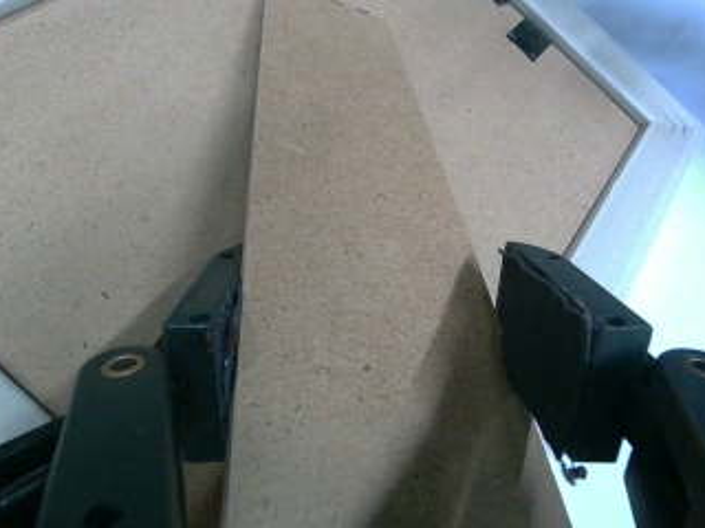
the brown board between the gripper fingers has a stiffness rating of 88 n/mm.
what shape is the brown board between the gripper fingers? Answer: it's a long, flat piece with straight edges that looks narrower toward the far end.
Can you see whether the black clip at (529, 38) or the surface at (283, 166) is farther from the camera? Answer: the black clip at (529, 38)
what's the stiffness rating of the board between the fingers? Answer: its stiffness rating is 88 n/mm.
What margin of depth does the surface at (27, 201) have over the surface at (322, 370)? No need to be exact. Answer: approximately 5cm
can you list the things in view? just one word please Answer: boards
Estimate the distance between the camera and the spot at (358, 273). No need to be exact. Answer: approximately 9cm
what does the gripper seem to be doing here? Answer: it seems to be gripping or lining up to grip a brown board.
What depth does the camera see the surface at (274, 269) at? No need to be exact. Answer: approximately 9cm
